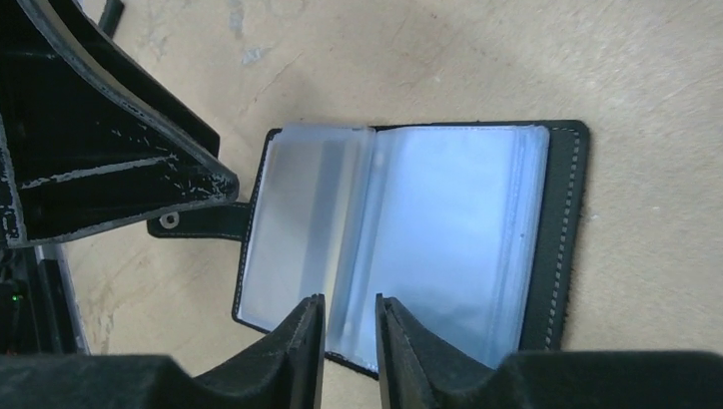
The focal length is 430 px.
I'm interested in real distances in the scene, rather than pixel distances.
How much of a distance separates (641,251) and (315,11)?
19.5 centimetres

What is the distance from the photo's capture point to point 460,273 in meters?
0.15

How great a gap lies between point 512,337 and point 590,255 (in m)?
0.04

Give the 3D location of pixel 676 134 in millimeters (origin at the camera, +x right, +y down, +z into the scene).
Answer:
(95, -21, 131)

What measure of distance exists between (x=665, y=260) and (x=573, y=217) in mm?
27

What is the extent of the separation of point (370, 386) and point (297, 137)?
119 millimetres

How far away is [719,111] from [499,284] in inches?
3.18

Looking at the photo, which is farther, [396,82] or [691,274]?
[396,82]

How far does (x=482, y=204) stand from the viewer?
15.1cm

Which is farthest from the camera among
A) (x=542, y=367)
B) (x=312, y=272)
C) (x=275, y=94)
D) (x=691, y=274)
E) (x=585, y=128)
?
(x=275, y=94)

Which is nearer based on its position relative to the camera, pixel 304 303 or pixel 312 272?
pixel 304 303

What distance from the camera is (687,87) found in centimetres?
13.1

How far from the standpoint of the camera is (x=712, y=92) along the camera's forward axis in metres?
0.13

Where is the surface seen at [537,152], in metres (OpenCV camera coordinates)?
(0.058, -0.017, 0.144)

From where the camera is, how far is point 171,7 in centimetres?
33.9

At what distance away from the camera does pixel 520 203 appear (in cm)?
14.3

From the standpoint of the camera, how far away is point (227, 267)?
242mm

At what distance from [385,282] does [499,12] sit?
0.12 metres

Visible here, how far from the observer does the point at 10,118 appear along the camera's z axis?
0.429ft

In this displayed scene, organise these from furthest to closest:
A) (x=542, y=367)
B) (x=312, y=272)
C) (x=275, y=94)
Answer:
(x=275, y=94)
(x=312, y=272)
(x=542, y=367)

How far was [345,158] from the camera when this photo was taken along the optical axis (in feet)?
0.63

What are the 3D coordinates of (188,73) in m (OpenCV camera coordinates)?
(-0.123, -0.093, 0.305)
